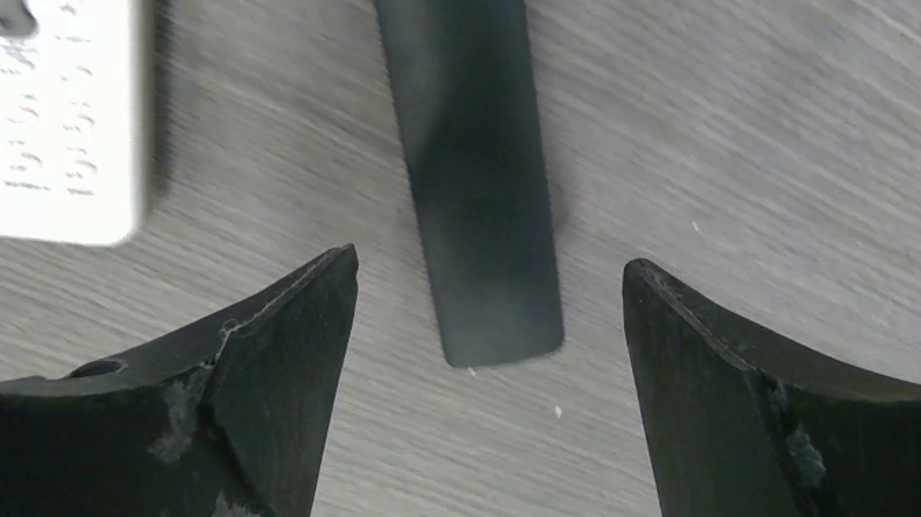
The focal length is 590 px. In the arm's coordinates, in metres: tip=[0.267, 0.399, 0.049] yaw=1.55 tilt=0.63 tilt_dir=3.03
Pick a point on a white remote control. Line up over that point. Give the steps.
White remote control: at (33, 7)
Spot straight below the gripper: (482, 238)
Error right in the picture ≈ -0.102 m
Error up in the picture ≈ 0.062 m
Picture right, in the arm's axes = (cos(yaw), sin(yaw)) = (cos(1.55), sin(1.55)) = (0.021, 1.000)
Picture up, in the arm's axes = (-sin(yaw), cos(yaw)) = (-1.000, 0.021)
Move = error right * picture right + error up * picture up = -0.102 * (0.021, 1.000) + 0.062 * (-1.000, 0.021) = (-0.064, -0.101) m
New position = tip + move = (0.267, 0.399) + (-0.064, -0.101) = (0.203, 0.298) m
Length of the move = sqrt((-0.064)^2 + (-0.101)^2) = 0.120 m
Lined up already (within 0.02 m)? 0.120 >= 0.02, so no
